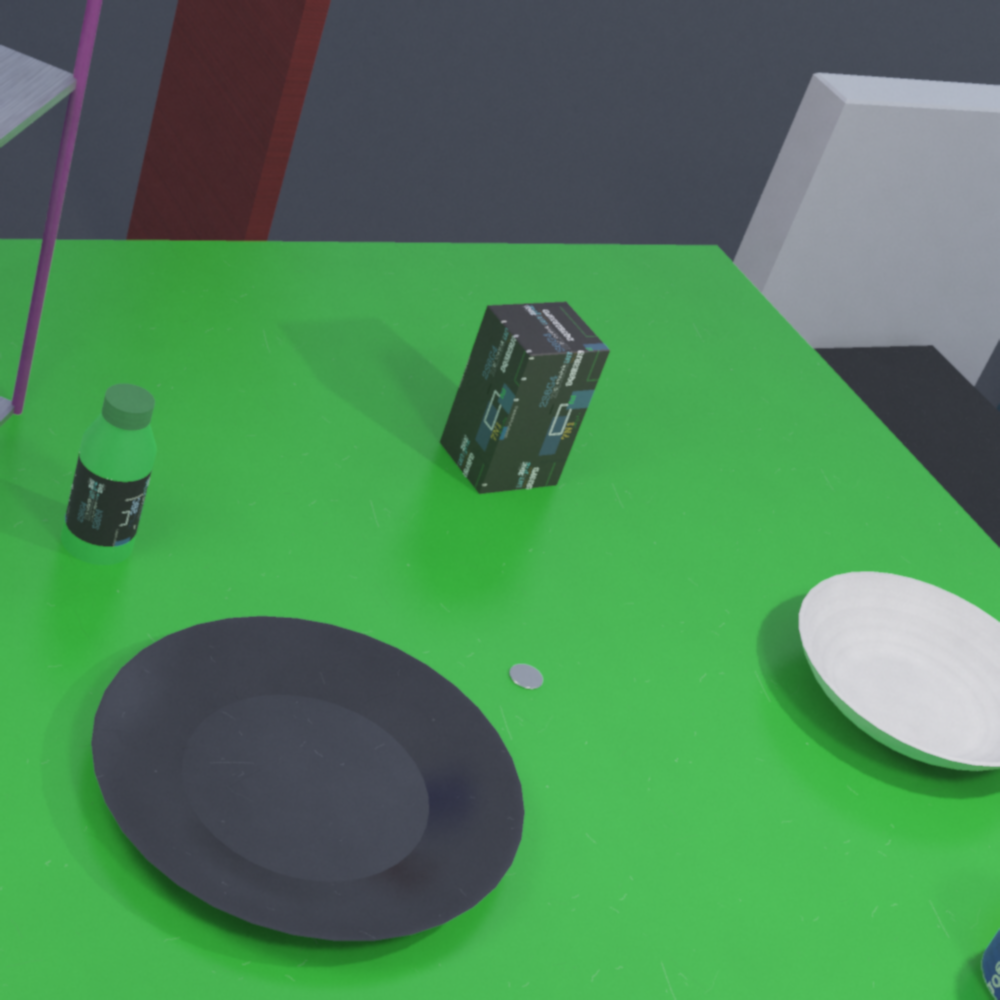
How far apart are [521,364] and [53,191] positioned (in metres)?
0.334

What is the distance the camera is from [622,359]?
162.1 cm

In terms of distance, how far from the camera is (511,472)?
140.7 cm

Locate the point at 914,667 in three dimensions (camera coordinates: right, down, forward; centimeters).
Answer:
(29.5, 11.9, 139.1)

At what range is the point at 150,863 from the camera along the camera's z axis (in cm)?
104.5

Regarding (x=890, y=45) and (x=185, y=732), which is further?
(x=890, y=45)

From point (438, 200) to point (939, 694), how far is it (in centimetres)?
205.6

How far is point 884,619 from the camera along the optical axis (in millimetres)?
1407

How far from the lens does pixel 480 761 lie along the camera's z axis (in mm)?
1163

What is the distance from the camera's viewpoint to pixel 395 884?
3.525ft

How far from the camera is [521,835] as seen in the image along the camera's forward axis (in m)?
1.117

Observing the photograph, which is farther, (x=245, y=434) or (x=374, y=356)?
(x=374, y=356)

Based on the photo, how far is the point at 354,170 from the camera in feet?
10.759

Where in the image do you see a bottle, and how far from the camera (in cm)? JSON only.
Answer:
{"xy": [111, 478], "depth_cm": 118.3}

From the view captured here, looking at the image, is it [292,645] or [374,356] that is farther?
[374,356]

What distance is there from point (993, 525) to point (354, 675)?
5.059 ft

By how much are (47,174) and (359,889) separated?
212.1 centimetres

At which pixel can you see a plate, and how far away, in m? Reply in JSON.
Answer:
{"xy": [308, 778], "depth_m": 1.125}

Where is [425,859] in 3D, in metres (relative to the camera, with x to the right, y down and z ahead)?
(-0.042, 0.202, 1.097)
